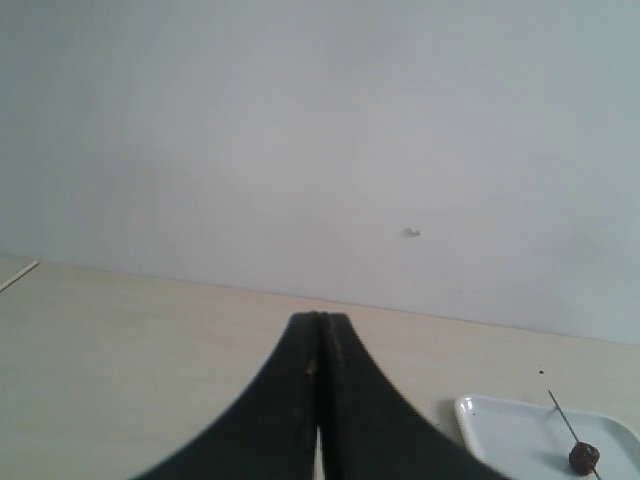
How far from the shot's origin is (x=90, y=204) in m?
0.674

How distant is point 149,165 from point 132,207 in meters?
0.066

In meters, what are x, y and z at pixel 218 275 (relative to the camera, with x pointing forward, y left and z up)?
(0.708, 0.144, -0.083)

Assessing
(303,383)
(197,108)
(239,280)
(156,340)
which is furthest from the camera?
(239,280)

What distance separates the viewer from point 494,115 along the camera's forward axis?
63.1 cm

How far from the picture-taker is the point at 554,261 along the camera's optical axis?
2.287 ft

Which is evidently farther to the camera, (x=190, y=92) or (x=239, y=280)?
(x=239, y=280)

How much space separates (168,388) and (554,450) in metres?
0.388

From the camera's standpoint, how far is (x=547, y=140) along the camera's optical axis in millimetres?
641

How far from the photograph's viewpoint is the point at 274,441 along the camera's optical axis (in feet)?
0.218

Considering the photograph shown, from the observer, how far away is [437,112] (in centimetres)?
63.0

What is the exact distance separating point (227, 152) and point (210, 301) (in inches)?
8.21

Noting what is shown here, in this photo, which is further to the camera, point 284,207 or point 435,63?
point 284,207

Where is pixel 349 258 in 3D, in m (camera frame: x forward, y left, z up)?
(0.697, -0.044, -0.058)

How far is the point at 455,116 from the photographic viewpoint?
2.071 feet

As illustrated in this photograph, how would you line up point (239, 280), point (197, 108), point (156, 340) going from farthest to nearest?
point (239, 280), point (197, 108), point (156, 340)

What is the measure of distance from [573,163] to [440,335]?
0.289 meters

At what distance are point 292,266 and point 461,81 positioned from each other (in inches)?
13.14

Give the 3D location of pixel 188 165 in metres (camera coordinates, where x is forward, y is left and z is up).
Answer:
(0.656, 0.173, 0.070)

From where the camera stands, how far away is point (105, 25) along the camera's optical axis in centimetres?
60.0

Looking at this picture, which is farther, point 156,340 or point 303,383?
point 156,340

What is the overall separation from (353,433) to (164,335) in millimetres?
565

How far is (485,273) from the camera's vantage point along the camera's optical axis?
2.308ft
